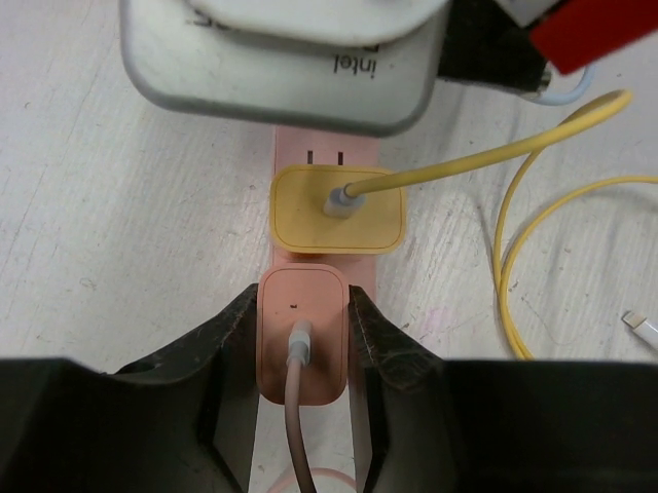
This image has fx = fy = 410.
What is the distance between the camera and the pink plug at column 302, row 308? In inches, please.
Approximately 4.9 inches.

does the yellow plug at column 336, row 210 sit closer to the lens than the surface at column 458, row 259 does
yes

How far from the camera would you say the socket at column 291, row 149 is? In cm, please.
Roughly 16.4 centimeters from the viewpoint.

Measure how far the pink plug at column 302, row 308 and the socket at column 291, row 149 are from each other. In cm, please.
Somewhere around 7.2 centimeters.

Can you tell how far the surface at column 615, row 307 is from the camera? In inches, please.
Close to 7.8 inches.

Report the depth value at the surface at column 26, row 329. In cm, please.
The surface at column 26, row 329 sits about 18.7 centimeters away.

